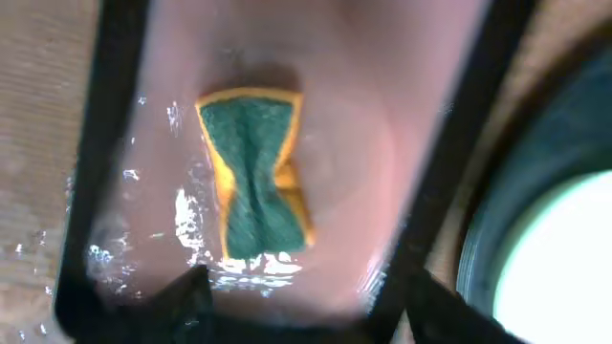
Q1. From this vantage point, how far off is the sponge? (in cm) No need to be exact. Just the number.
A1. 16

